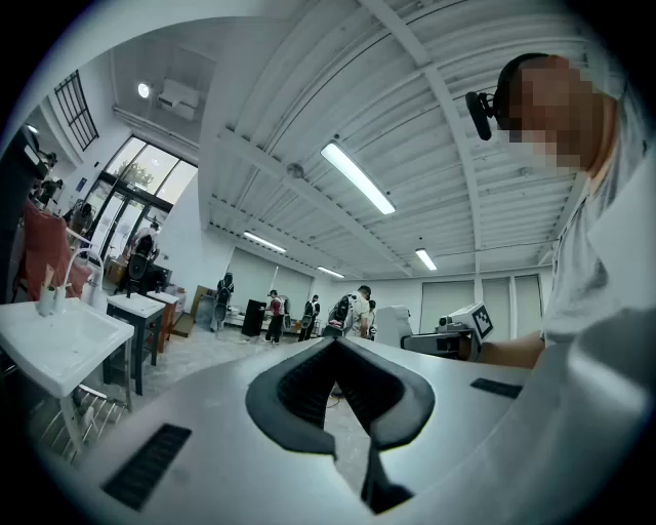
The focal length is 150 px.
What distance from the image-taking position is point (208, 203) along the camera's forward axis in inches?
107.52

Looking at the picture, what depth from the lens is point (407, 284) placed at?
4.656 metres

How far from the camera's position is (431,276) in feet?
14.246

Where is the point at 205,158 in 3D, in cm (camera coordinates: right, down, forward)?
(-169.6, -139.3, 151.6)

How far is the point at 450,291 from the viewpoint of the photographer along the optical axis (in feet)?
12.584

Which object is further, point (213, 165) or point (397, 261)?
point (397, 261)

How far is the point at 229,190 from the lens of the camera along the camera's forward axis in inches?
98.02

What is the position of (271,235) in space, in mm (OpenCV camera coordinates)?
(-1578, -686, 3896)

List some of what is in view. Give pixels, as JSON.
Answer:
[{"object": "white sink", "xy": [51, 337]}]

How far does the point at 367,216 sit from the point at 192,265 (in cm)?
500.7

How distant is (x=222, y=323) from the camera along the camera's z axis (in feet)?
11.400

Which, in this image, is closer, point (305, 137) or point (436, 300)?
point (305, 137)

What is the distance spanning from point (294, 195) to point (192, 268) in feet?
13.126

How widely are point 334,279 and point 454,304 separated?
13.882 ft

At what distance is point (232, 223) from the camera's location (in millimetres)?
3894

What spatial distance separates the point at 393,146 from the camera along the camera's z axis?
1.339m

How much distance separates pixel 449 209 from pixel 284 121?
8.091 feet

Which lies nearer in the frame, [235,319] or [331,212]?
[331,212]
